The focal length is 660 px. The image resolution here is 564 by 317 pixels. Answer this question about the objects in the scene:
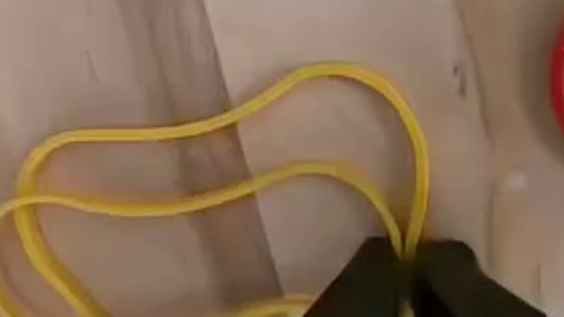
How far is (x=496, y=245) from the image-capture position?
0.301 feet

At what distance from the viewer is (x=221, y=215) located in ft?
0.339

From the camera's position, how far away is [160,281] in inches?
4.32

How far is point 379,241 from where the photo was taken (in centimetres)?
9.9

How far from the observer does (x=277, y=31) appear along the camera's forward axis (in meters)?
0.090

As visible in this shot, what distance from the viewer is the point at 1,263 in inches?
4.63

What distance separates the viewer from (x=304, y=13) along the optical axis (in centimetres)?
8.9

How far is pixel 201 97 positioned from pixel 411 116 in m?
0.031

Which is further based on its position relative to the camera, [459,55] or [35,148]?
[35,148]

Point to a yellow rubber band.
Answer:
(94, 229)

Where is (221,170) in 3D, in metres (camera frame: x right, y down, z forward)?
(-0.009, 0.002, 0.101)

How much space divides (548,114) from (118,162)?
0.064m

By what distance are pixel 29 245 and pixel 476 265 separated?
0.233 feet

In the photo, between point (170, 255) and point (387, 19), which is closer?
point (387, 19)

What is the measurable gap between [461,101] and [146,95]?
4.6 cm

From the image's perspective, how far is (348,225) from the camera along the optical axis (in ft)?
0.322

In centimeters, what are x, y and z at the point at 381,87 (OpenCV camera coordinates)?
(1.4, -1.0, 8.8)
